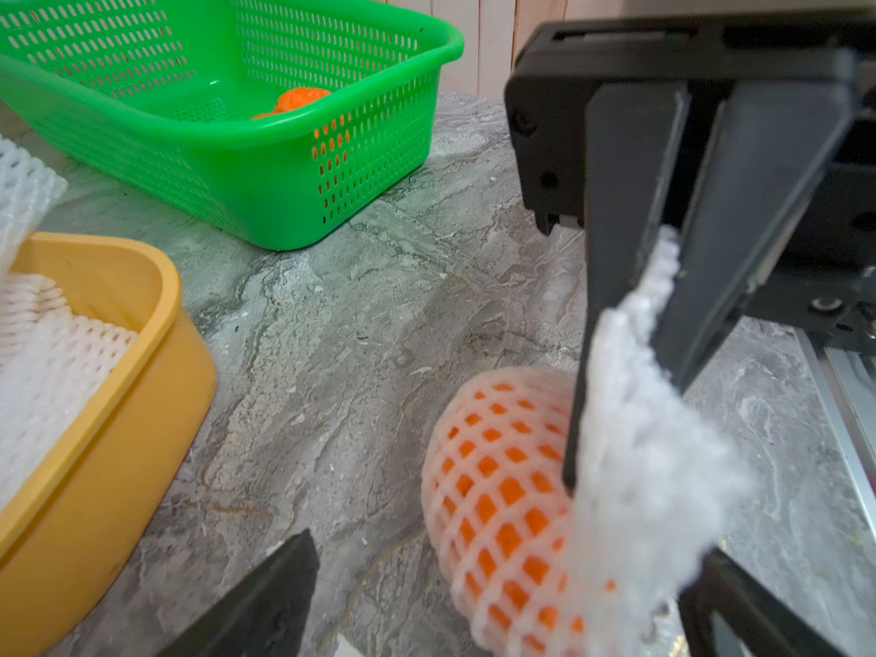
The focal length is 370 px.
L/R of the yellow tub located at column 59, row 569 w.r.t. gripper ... Left
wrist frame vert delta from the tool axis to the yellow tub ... 0.025 m down
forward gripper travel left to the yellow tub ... 0.009 m
